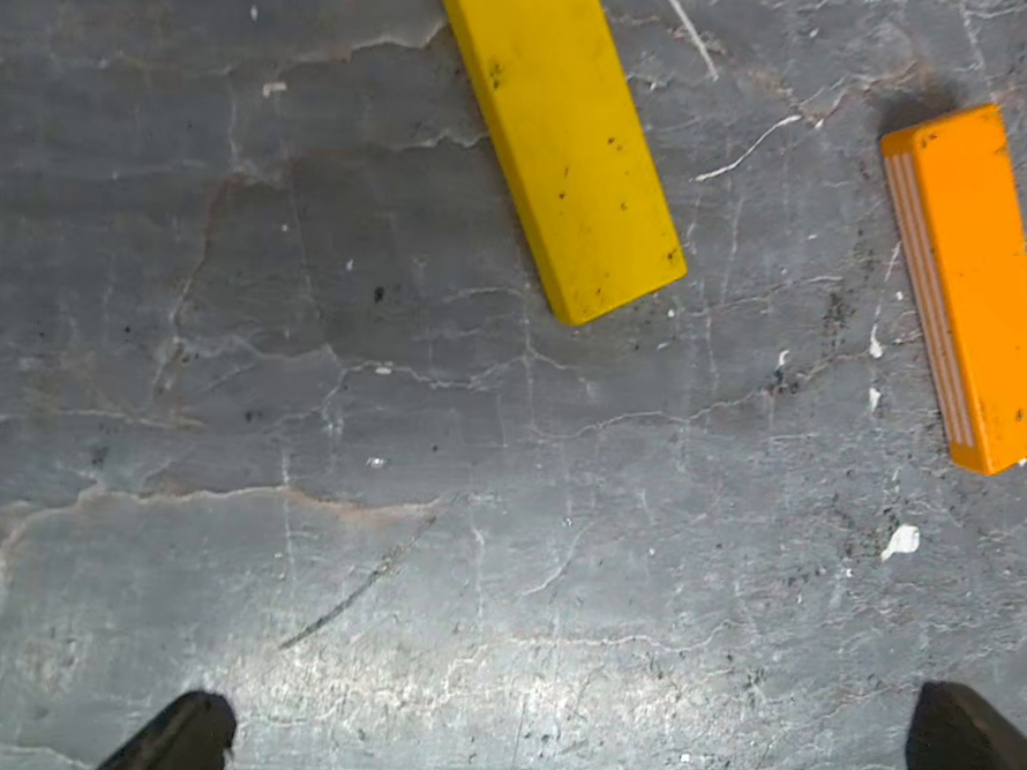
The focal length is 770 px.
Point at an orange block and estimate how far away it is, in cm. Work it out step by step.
Position in the image: (950, 171)
Opposite edges: (938, 118), (1016, 464)
Size in pixels = √((1016 - 938)² + (464 - 118)²) = 355 px
Actual size ≈ 8.7 cm
Distance = focal length · actual size / size in pixels = 770 · 8.7 / 355 = 18.9 cm
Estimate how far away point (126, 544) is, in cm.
15.3
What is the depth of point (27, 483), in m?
0.147
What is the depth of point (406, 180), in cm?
16.7
